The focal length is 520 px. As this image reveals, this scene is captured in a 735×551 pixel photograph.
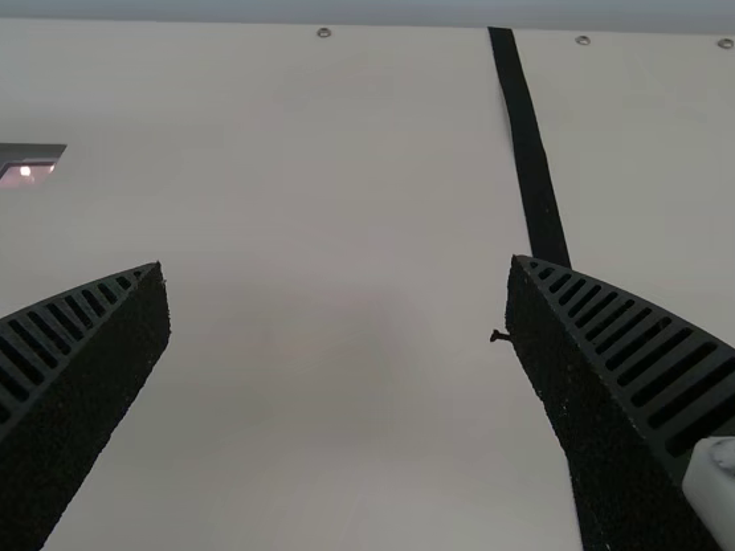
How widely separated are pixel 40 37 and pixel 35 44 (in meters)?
0.014

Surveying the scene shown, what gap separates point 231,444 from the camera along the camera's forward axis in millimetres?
266

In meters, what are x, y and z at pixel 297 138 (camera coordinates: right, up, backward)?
(-0.056, 0.108, -0.413)

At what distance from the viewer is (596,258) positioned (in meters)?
0.341

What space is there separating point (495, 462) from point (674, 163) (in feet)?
0.934

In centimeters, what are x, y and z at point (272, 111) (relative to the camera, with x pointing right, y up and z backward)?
(-8.0, 13.6, -43.5)

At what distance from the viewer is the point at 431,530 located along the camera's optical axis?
242mm

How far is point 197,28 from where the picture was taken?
0.520 m

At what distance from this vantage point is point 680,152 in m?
0.405

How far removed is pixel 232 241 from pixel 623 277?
25.6cm

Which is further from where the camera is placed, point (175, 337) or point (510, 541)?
point (175, 337)

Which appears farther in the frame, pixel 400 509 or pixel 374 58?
pixel 374 58

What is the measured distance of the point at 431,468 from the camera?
259mm

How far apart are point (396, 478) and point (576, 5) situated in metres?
0.513

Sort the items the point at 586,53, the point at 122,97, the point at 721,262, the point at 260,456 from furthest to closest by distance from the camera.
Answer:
the point at 586,53
the point at 122,97
the point at 721,262
the point at 260,456

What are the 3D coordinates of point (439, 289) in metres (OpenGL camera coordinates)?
(0.045, -0.009, -0.325)

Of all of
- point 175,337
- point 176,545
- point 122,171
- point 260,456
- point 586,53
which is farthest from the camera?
point 586,53

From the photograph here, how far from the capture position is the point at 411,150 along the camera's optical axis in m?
0.404

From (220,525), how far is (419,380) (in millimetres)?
123

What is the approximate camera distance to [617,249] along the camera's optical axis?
34.6 cm

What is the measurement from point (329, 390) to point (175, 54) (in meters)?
0.375

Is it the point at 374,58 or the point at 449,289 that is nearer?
the point at 449,289

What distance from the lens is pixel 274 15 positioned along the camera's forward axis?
556 millimetres
